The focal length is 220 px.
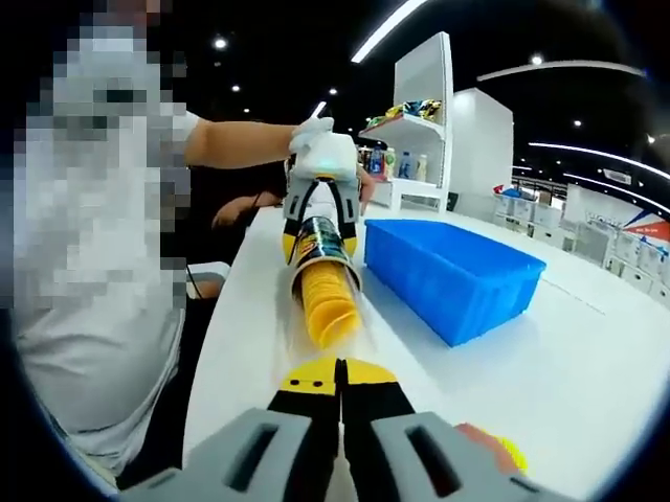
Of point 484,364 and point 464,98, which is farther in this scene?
point 464,98

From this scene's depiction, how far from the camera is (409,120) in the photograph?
100.8 cm

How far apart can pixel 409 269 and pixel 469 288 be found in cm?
8.8

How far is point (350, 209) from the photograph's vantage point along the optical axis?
0.32 m

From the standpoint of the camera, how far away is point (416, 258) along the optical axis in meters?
0.22

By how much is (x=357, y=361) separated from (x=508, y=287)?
16.3 cm

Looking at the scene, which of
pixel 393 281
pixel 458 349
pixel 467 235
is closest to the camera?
pixel 458 349

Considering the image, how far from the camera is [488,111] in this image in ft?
7.08

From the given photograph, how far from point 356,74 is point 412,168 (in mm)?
2831

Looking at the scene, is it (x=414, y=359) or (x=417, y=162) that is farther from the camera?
(x=417, y=162)

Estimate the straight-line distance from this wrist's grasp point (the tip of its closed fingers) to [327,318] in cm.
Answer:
3.4

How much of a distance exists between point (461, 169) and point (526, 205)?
1.00m

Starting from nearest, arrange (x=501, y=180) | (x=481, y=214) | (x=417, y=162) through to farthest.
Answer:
1. (x=417, y=162)
2. (x=481, y=214)
3. (x=501, y=180)

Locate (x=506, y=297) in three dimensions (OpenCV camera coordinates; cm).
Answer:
(15.9, 4.5, 17.5)

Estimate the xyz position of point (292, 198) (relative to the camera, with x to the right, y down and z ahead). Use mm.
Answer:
(-75, -76, 298)

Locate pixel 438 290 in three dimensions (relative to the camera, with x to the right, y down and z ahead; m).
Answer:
(0.085, 0.035, 0.192)

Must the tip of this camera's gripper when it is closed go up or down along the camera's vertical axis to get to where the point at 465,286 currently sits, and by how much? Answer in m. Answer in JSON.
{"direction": "up", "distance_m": 0.028}

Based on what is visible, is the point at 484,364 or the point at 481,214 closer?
the point at 484,364

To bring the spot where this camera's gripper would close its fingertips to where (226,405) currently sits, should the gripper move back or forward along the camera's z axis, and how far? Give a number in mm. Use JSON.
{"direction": "back", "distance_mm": 24}

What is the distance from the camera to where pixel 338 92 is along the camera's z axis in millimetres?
3506

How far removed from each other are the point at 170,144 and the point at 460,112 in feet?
10.91

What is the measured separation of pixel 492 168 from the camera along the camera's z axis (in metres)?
2.40

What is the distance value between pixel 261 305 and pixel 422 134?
1.35 meters

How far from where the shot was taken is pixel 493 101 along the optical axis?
2145 mm

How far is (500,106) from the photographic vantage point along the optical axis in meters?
2.20

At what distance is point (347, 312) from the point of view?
149 mm

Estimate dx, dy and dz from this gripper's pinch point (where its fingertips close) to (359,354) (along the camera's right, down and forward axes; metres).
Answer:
(0.000, 0.030, 0.044)
